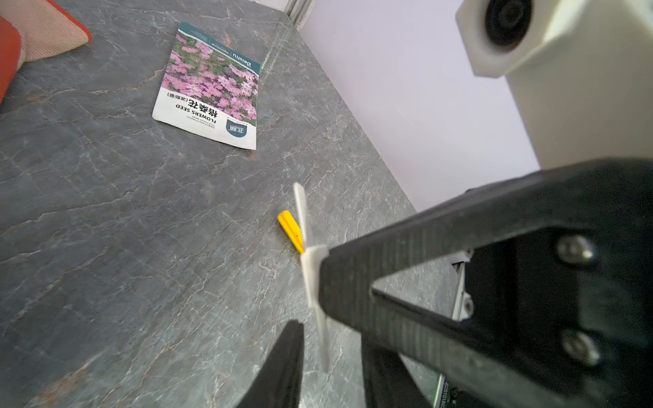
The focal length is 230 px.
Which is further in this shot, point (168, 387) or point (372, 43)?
point (372, 43)

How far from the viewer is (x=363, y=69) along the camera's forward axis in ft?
1.692

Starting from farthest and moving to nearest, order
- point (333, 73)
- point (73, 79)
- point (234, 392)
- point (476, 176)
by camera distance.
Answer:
1. point (333, 73)
2. point (476, 176)
3. point (73, 79)
4. point (234, 392)

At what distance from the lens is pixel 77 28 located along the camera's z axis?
0.221 meters

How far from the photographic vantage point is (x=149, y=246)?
19.6 cm

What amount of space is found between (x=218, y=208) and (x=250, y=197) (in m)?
0.040

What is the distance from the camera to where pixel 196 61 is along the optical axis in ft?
0.992

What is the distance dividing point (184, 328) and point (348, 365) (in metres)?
0.177

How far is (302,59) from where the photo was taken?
49.7 cm

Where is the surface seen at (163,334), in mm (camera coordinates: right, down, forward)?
(-129, 97, 178)

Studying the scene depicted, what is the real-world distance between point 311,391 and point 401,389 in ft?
0.701

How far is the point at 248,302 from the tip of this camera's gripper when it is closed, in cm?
15.8

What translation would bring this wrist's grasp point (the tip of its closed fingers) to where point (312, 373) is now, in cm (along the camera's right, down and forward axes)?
(-1.7, 11.4, 13.8)

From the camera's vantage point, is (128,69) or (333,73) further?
(333,73)

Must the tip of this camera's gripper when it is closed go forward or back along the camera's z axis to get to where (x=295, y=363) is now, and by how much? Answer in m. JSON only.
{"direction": "back", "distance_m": 0.017}

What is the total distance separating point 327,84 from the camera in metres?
0.519

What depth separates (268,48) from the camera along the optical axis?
1.419 ft

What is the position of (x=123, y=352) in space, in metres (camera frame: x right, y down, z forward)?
(-0.145, 0.100, 0.162)

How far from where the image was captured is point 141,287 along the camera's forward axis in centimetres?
18.2

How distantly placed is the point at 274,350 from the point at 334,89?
53.9 centimetres

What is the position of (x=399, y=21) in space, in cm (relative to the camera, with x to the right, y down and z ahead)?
(14.0, -33.6, 45.6)

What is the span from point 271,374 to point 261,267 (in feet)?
0.626

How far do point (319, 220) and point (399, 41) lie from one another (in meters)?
0.388

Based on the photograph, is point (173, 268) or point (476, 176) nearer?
point (173, 268)

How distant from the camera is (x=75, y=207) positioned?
17.8 cm

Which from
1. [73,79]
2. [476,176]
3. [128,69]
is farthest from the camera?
[476,176]

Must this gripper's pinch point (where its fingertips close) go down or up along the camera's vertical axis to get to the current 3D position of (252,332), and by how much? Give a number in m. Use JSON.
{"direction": "down", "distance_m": 0.065}
